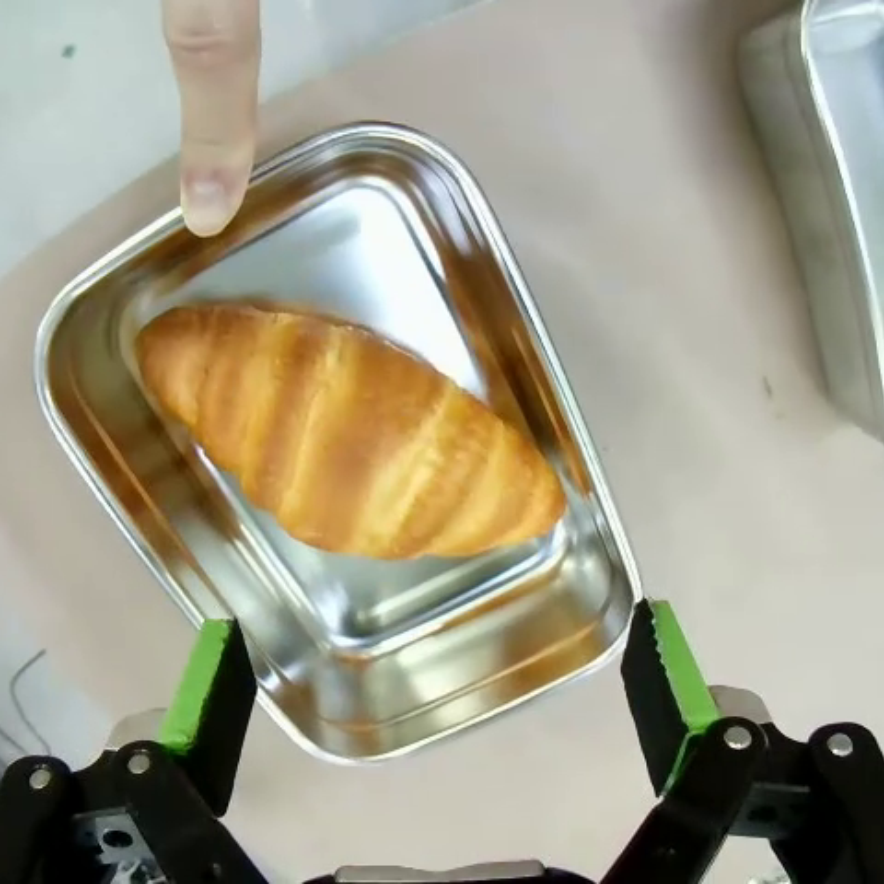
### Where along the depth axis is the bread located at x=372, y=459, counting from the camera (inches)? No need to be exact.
7 in

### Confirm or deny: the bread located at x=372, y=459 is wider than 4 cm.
yep

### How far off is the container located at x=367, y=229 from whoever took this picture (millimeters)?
204 mm

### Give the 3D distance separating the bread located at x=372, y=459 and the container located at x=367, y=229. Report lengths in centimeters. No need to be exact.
7 cm

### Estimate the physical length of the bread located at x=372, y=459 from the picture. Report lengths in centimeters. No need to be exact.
13 cm

